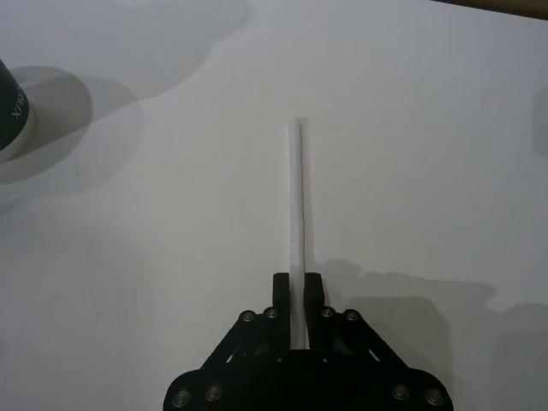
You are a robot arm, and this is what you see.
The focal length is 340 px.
How much more depth does pixel (444, 125) have than pixel (361, 237)? Answer in centimetres. 3.5
Tell me the distance from the viewpoint to the table near (129, 256). Answer in centimetres. 18.3
is pixel (89, 175) closer than 50 centimeters to the camera
(Y/N) Y
Give an estimate of the distance between pixel (162, 124) and the table near (129, 256). Answer in centimetres. 9.0
Tell me the distance between the camera and pixel (162, 124). Answer in centimetres. 22.1
How far away from the viewer does pixel (55, 133) sit? Answer in centimetres. 21.5
